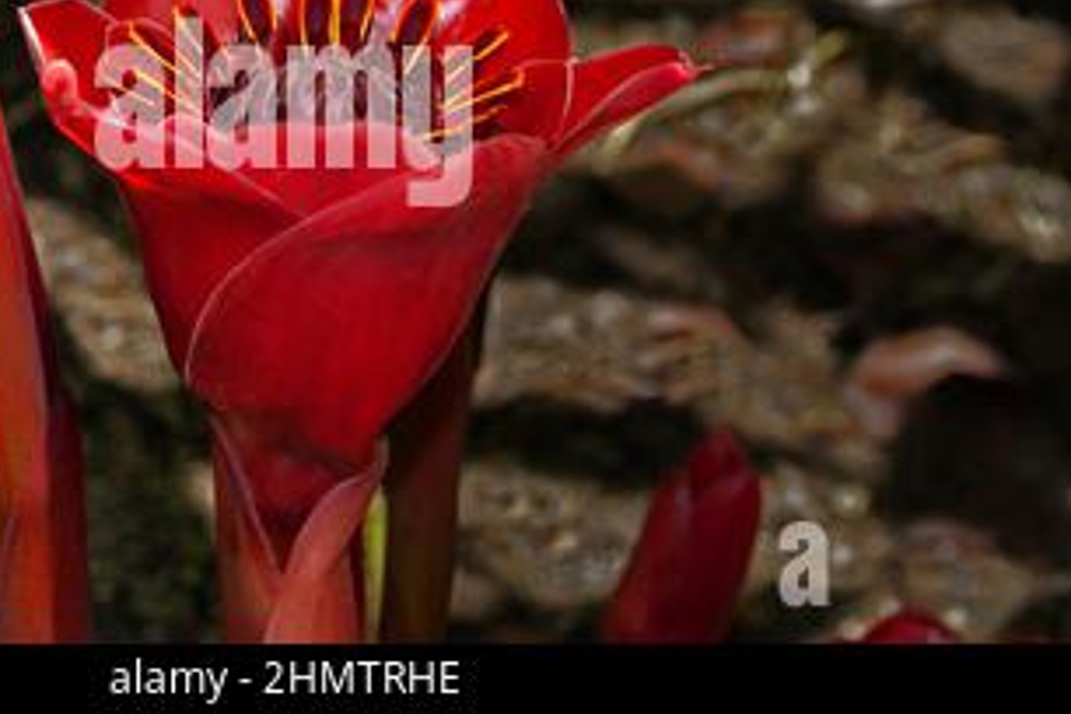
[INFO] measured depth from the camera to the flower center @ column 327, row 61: 726 millimetres
